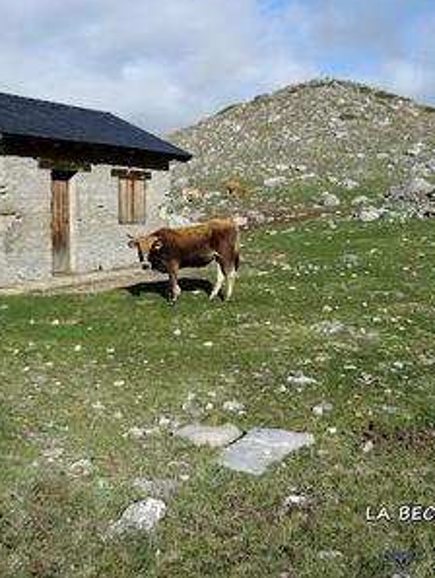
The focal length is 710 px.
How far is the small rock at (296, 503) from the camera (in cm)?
728.9
